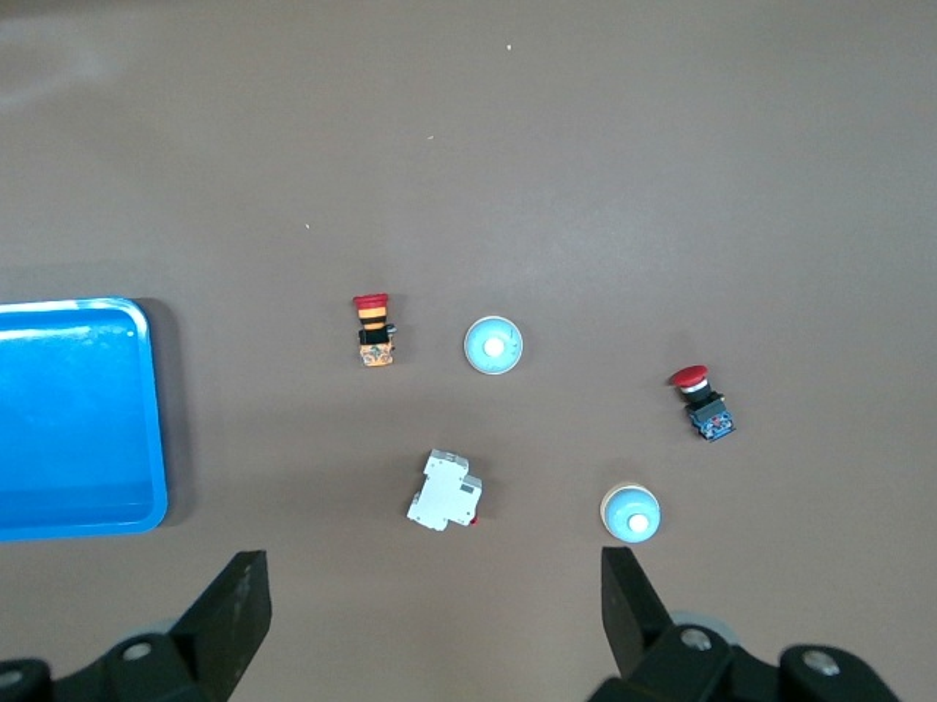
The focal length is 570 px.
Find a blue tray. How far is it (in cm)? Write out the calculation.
Position in the image: (82, 474)
Opposite edges: (70, 300), (84, 534)
Size in the image = sqrt((84 - 70)^2 + (534 - 300)^2) = 234 px
Real size: about 25.9 cm
Depth = focal length * real size / size in the image = 570 * 25.9 / 234 = 63.1 cm
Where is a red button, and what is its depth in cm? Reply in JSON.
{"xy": [691, 376], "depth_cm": 60.8}
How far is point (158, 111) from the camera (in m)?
0.62
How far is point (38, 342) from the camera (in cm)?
63.8
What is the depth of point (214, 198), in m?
0.63
